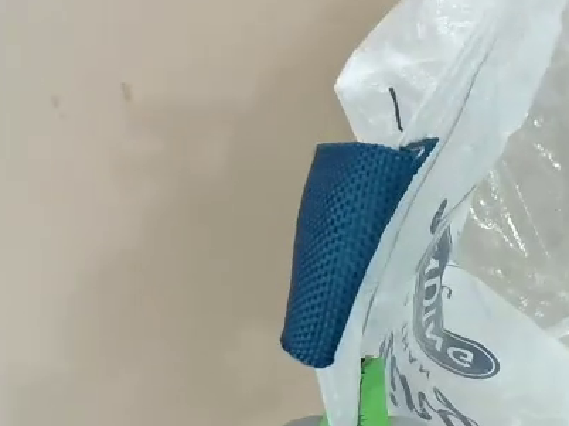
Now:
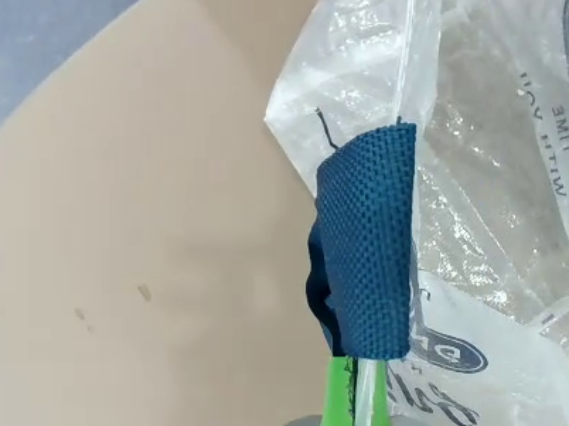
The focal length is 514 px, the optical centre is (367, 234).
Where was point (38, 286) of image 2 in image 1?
[15, 70]
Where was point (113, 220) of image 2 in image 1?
[109, 19]
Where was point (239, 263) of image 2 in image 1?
[219, 89]
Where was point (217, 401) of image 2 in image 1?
[158, 219]
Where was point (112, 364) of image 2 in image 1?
[66, 160]
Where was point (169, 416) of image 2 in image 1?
[107, 225]
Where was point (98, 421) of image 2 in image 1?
[36, 216]
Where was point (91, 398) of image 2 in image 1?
[35, 191]
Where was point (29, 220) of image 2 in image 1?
[24, 3]
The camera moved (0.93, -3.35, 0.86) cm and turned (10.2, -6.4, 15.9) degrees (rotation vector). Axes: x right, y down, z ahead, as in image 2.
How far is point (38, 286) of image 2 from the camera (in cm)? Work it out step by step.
Match in image 1: (15, 70)
Lens distortion: too large to triangulate
Depth by eye ≈ 34.1 cm
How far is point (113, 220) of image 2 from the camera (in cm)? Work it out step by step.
Match in image 1: (109, 19)
Lens distortion: too large to triangulate
Depth by eye ≈ 34.4 cm
